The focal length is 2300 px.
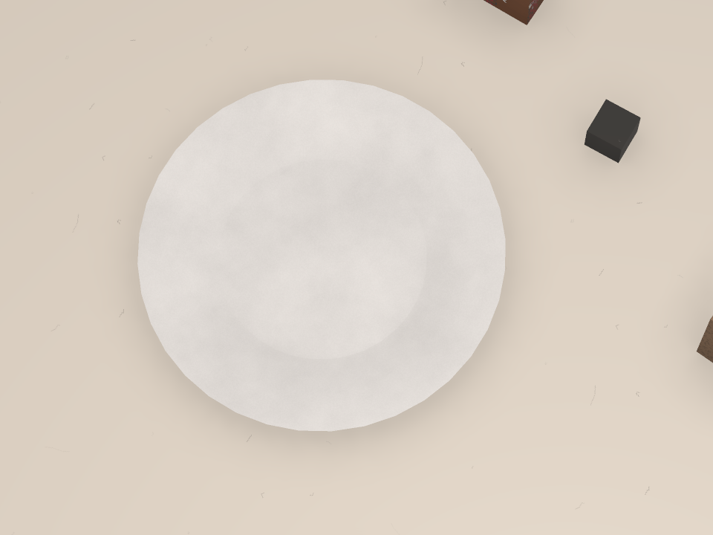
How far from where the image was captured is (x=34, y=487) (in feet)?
4.49

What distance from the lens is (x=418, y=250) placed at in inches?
55.15

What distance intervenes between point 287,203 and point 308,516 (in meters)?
0.19

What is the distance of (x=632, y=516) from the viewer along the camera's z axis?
1353 millimetres

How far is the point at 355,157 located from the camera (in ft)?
4.65

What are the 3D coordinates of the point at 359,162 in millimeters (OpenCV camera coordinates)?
(2, -65, 1418)

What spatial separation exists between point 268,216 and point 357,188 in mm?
58

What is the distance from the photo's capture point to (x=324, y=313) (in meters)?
1.39

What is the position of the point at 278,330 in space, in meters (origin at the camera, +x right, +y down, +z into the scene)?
(-0.047, 0.038, 1.389)

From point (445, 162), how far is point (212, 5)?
0.607 feet

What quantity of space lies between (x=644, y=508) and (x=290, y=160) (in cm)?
30.3

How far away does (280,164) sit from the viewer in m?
1.42

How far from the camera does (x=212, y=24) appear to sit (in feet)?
4.77

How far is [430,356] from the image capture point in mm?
1372
